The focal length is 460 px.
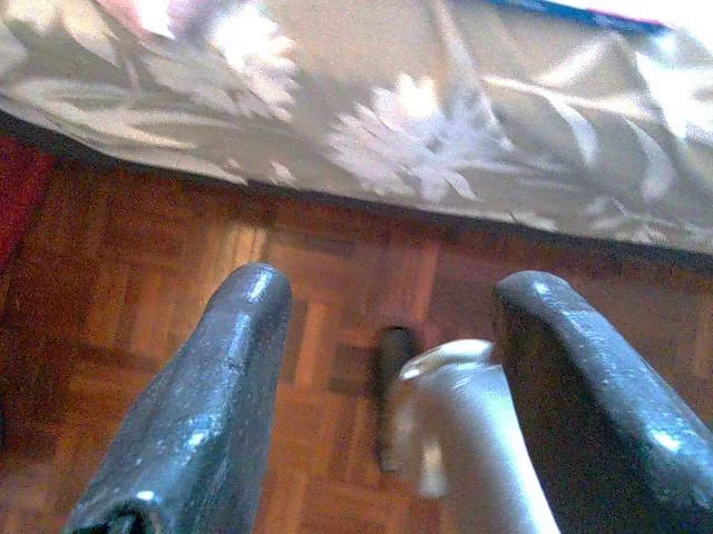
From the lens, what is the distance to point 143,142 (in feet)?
1.314

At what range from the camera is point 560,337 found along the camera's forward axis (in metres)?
0.072

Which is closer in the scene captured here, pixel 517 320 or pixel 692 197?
pixel 517 320

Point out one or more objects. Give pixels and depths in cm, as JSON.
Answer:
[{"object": "parquet floor", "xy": [335, 335], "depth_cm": 71.3}]

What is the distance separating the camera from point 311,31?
0.918ft

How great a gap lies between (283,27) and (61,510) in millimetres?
863

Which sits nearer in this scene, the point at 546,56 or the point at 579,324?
the point at 579,324

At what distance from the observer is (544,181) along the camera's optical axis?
0.376 metres

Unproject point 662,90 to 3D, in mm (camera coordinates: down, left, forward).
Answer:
(-114, -197, 280)

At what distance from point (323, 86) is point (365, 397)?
524 millimetres

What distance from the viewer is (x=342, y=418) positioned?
0.709 meters

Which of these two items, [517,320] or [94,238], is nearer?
[517,320]

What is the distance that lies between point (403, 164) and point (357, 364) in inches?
16.10

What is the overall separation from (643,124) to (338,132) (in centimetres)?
21.6

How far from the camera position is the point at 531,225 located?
1.563 feet

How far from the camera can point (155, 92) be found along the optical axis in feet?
1.084

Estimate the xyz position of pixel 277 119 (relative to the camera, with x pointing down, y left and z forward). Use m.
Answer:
(-0.114, 0.061, 0.341)

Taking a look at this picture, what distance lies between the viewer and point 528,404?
0.283 ft
